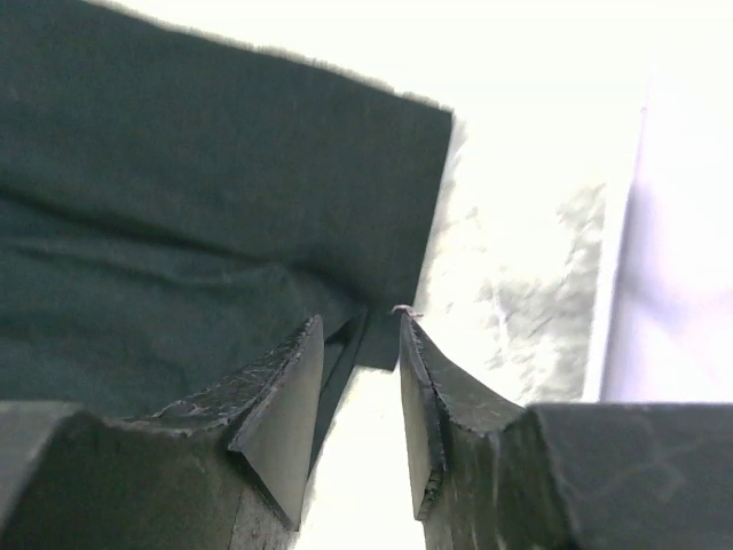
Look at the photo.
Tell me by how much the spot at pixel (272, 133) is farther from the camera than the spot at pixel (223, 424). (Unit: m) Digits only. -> 0.131
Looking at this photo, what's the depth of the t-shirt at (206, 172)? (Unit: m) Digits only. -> 0.198
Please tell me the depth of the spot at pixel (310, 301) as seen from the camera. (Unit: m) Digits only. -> 0.206
